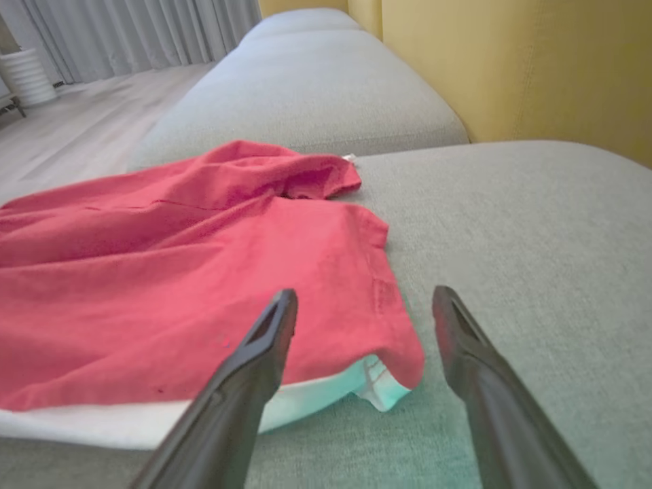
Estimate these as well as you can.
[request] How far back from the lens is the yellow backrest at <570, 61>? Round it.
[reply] about 0.40 meters
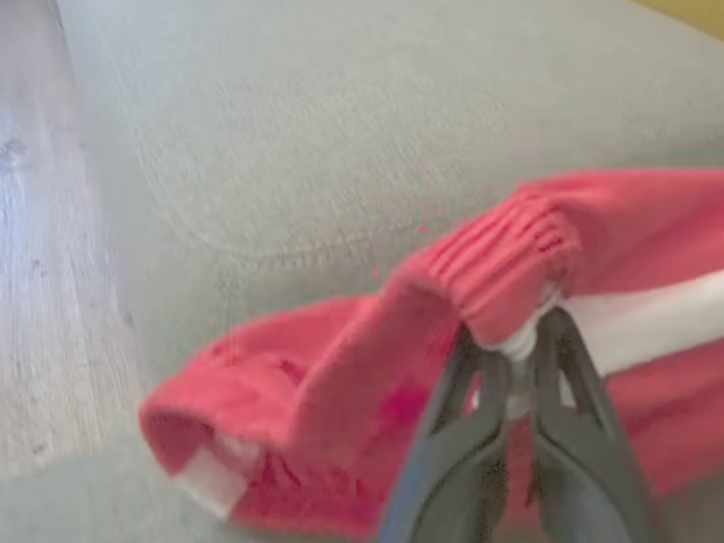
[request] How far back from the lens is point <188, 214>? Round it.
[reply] about 0.45 meters
